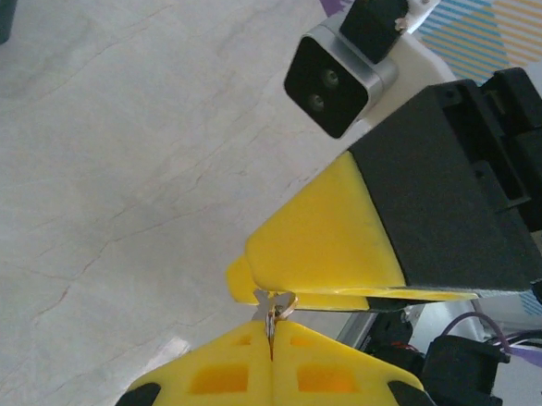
Distance from the small silver key at (273,308) to the spot at (340,37) (centimetres)?
Answer: ~11.5 cm
What's the front-to-back distance from the spot at (361,224) to the spot at (340,37), relative to the camera (centimetres)?
Answer: ~6.6 cm
distance from camera to the small silver key at (273,308) (centimetres)?
Answer: ~9.7 cm
